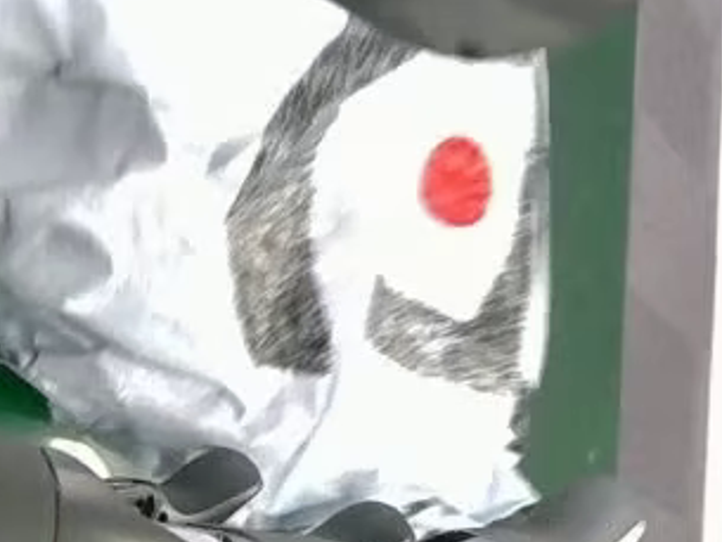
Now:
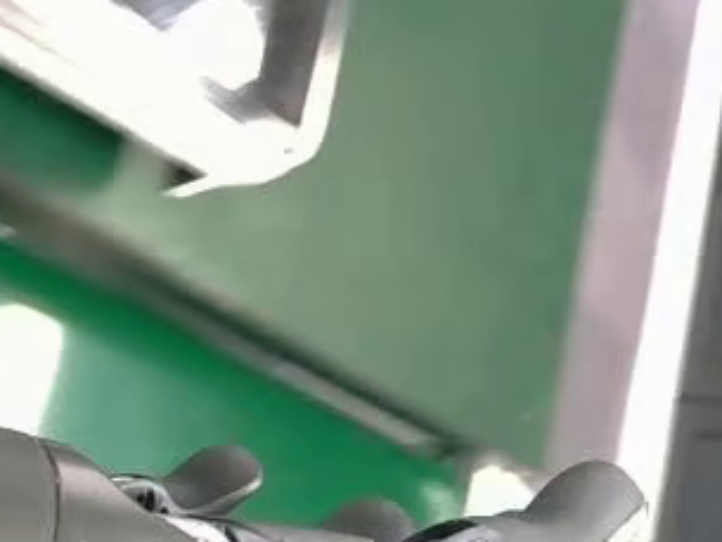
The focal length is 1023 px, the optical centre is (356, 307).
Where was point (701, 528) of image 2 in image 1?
out of view
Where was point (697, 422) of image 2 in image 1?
out of view
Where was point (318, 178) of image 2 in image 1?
hidden
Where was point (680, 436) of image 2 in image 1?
out of view
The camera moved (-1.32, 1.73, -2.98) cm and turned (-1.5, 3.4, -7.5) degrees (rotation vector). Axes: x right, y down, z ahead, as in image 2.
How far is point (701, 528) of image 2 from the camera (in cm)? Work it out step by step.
Match in image 1: out of view, so can't triangulate
Depth by eye ≈ 250.6 cm
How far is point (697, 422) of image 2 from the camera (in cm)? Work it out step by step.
Match in image 1: out of view, so can't triangulate
Depth by eye ≈ 255.5 cm
